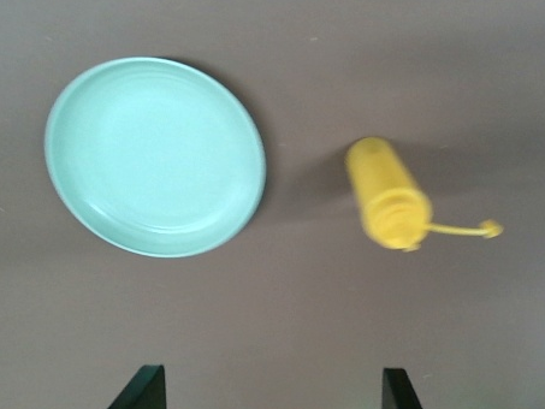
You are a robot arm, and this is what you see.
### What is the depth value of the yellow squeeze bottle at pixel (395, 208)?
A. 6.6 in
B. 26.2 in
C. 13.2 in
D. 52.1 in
C.

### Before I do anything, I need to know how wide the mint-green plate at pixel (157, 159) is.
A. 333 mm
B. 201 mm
B.

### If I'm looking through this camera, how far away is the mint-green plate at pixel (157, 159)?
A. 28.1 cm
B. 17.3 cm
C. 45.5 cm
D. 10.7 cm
C.

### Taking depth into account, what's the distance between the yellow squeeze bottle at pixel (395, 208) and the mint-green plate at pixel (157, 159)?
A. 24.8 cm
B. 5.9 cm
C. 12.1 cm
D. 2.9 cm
A.

